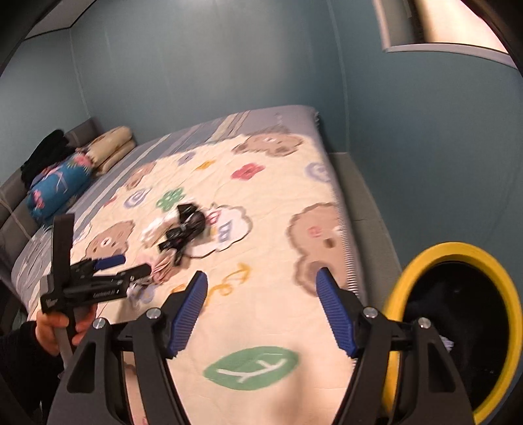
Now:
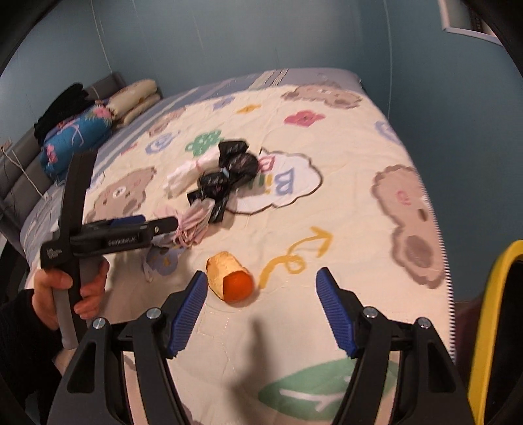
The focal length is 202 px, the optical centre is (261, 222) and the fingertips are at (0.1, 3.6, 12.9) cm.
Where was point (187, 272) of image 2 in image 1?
[161, 300]
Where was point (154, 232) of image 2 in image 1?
[130, 281]
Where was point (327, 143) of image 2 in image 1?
[261, 193]
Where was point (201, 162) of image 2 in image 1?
[167, 219]
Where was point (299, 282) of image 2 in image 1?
[227, 301]
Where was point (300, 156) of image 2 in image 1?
[239, 208]
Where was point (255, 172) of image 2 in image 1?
[203, 227]
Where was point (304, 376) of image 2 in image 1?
[230, 360]
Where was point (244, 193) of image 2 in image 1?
[197, 242]
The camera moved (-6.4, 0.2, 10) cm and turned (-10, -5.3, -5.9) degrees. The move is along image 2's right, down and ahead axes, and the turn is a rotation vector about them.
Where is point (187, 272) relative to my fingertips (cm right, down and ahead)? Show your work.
In image 1: (161, 300)
Lens distortion: too large to triangulate
Depth ~ 21.5 cm
Right of the camera ~ -8.5 cm
Down from the camera ~ 5.7 cm
From the fingertips = (right, down, depth) - fingertips = (-8.5, 5.7, 21.5) - (0.1, 3.6, 12.9) = (-8.6, 2.1, 8.6) cm
Between the fingers? no
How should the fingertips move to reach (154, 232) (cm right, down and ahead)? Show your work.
In image 1: (130, 281)
Lens distortion: too large to triangulate
Depth ~ 19.6 cm
Right of the camera ~ -11.6 cm
Down from the camera ~ 1.1 cm
From the fingertips = (right, down, depth) - fingertips = (-11.6, 1.1, 19.6) - (0.1, 3.6, 12.9) = (-11.7, -2.5, 6.7) cm
Between the fingers? no
